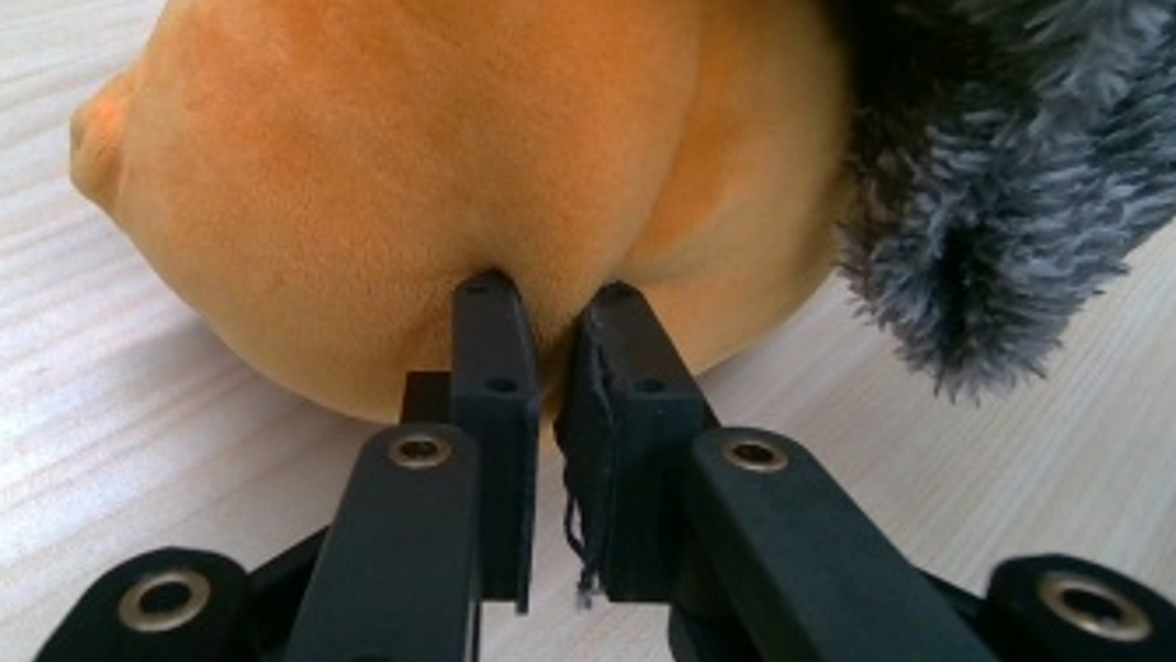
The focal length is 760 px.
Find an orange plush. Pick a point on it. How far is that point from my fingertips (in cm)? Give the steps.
Where the fingertips would meet: pixel (540, 348), depth ≈ 11.4 cm
Orange plush: pixel (484, 75), depth ≈ 10.7 cm
Forward = object depth − fingertip depth = 10.7 − 11.4 = -0.7 cm
Right of the fingertips ≈ -0.8 cm
Down from the fingertips ≈ -3.9 cm
Straight-line distance = √(forward² + right² + down²) = √((-0.7)² + (-0.8)² + (-3.9)²) = 4.0 cm
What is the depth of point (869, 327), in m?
0.219
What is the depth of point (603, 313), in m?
0.097
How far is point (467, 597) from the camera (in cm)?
5.5
